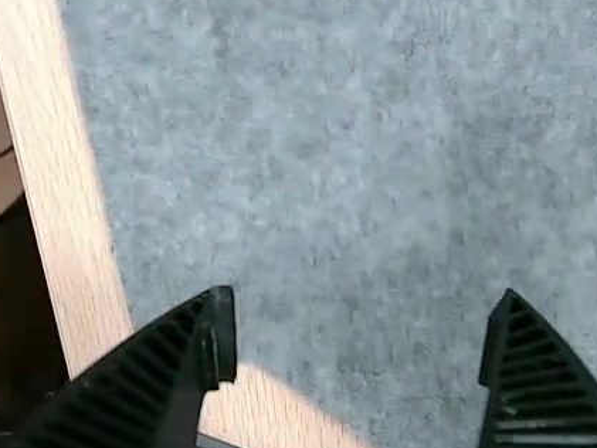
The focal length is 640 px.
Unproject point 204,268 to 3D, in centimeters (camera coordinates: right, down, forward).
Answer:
(-2.9, 1.4, 19.6)

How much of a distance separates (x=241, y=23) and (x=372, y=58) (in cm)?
3.6

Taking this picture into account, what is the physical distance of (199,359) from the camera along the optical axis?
0.387 ft

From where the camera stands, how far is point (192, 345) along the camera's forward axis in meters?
0.115

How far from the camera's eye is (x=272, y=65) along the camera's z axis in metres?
0.172

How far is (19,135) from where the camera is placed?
0.579 ft

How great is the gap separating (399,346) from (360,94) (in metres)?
0.084

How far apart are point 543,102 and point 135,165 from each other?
0.115m

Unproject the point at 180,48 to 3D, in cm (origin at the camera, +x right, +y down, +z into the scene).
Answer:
(-3.1, -4.7, 16.9)

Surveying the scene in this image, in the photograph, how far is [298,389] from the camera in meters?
0.214

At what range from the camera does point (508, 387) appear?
98 mm

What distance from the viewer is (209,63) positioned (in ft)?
0.560

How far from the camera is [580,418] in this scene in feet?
0.299

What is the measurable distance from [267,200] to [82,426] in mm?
106

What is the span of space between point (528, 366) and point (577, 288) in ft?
0.380

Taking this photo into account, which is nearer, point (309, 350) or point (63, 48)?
point (63, 48)

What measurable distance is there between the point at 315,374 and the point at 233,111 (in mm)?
91

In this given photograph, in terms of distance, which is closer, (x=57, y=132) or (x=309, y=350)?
(x=57, y=132)

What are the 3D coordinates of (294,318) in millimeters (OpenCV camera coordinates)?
(-1, 30, 205)

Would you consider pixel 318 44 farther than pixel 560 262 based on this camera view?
No

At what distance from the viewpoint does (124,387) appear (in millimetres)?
99
